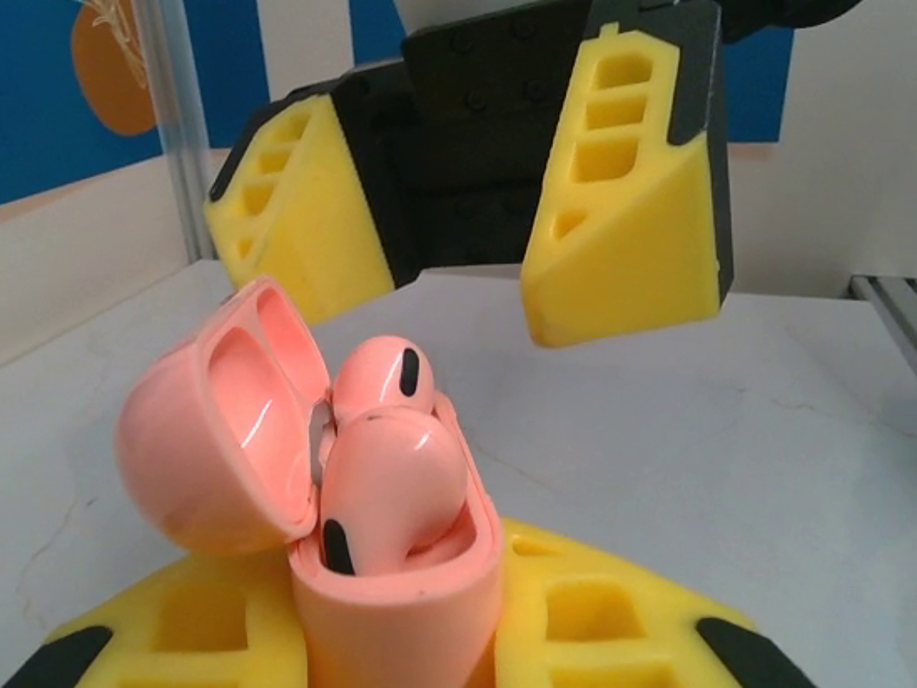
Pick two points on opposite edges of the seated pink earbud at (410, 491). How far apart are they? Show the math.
Physical span ≈ 1.4 cm
Edges: (321, 491), (465, 491)
Span in the image = 465 - 321 = 144 px
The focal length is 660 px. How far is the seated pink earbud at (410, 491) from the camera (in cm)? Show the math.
Distance = focal length · physical span / span in the image = 660 · 1.4 / 144 = 6.4 cm
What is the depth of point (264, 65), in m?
0.751
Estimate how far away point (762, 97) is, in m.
0.583
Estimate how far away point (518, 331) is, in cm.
56.2
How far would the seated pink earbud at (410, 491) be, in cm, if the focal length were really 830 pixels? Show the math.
Distance = focal length · physical span / span in the image = 830 · 1.4 / 144 = 8.1 cm
